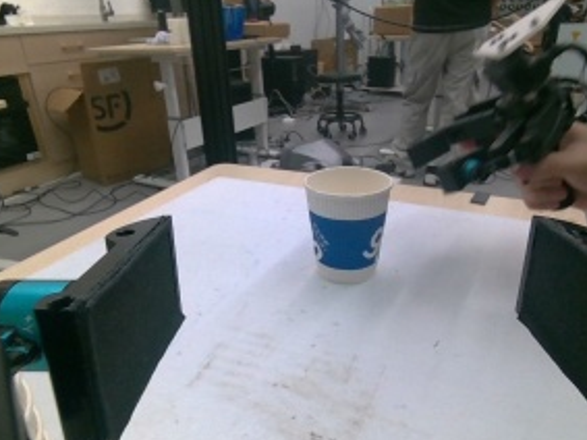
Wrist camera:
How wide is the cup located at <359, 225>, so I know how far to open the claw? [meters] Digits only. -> 0.066
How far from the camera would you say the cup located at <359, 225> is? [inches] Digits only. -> 15.3
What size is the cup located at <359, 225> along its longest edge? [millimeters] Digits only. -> 109
